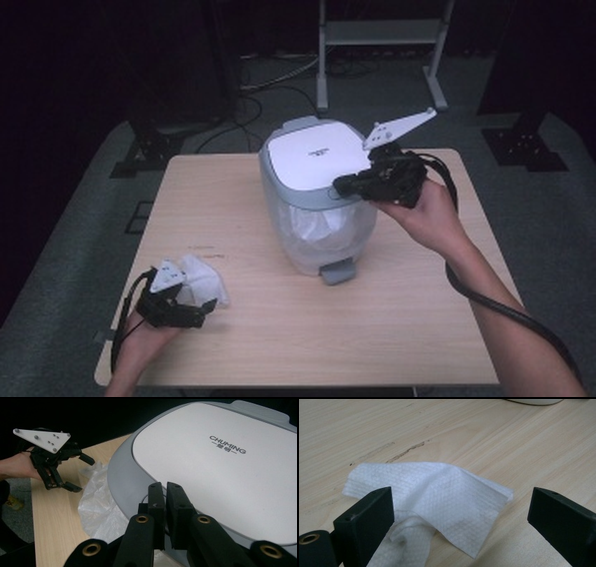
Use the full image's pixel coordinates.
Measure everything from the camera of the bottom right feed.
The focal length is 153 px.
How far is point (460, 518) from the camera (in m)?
0.132
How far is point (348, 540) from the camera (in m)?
0.060
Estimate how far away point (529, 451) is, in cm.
17.4
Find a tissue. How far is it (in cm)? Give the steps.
Pixel: (439, 500)
Edges: (427, 462), (427, 555)
Apparent span = 555 - 462 = 93 px
Actual span ≈ 8.3 cm
Distance from the camera = focal length × actual span / apparent span = 153 × 8.3 / 93 = 13.7 cm
